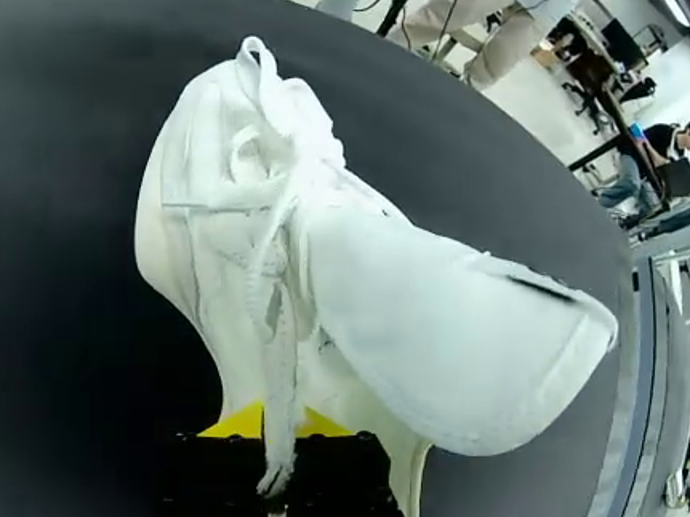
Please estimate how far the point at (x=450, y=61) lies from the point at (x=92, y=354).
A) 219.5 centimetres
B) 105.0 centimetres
A
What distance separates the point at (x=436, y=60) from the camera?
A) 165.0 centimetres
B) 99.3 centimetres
A
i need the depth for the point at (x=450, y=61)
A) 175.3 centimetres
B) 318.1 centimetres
A
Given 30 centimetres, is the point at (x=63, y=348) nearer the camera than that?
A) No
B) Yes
B
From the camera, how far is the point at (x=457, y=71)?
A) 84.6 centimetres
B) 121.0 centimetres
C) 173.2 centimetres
C
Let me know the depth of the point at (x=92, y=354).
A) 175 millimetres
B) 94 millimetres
A
